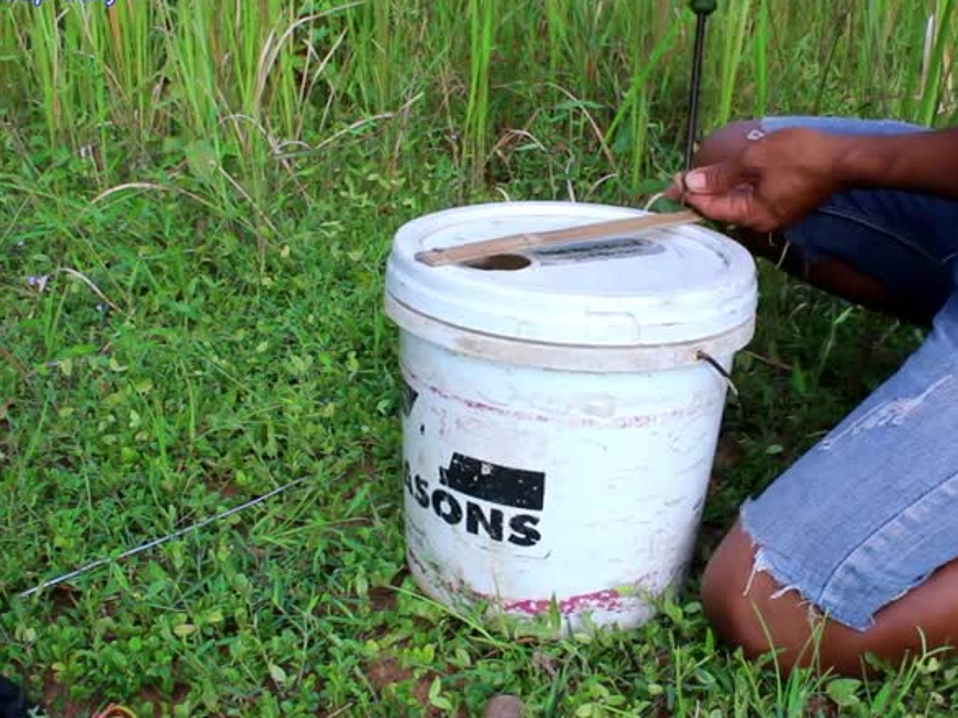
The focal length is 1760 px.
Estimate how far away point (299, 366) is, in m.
1.596
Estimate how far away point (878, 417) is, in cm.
135.2
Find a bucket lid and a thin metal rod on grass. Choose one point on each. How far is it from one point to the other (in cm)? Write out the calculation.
Bucket lid: pixel (576, 277), depth ≈ 129.6 cm
Thin metal rod on grass: pixel (158, 540), depth ≈ 142.6 cm
Difference in the image plane ≈ 39.8 cm
Depth difference = 142.6 - 129.6 = 13.0 cm
Total distance = √(difference in the image plane² + depth difference²) = √(39.8² + 13.0²) = 41.9 cm
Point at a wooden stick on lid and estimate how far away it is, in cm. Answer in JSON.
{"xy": [553, 236], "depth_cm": 134.7}
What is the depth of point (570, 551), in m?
1.333
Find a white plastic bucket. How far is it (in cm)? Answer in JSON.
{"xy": [563, 408], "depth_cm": 126.6}
